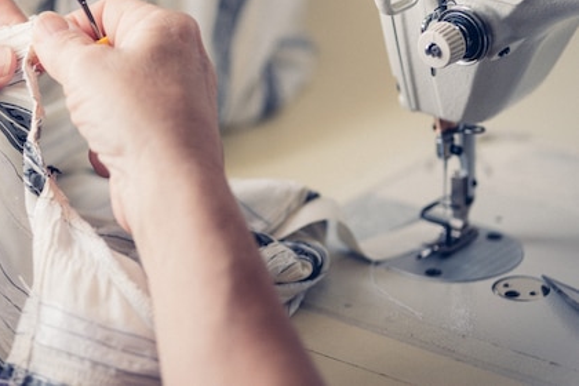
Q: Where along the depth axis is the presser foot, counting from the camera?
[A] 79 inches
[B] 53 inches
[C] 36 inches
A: [C] 36 inches
